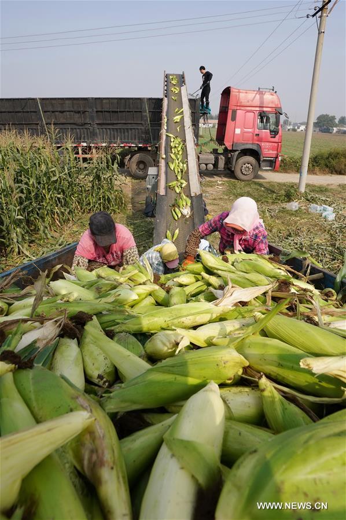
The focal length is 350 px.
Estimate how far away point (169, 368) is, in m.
1.565
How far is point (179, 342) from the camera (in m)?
1.760
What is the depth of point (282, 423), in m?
1.473
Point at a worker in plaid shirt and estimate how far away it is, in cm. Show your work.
Location: (232, 231)
Edge pixels: (186, 245), (262, 222)
Span in pixels = √((262 − 186)² + (245 − 222)²) = 79 px
Real span ≈ 89.3 cm
Depth = focal length × real span ÷ span in pixels = 350 × 89.3 ÷ 79 = 395.6 cm
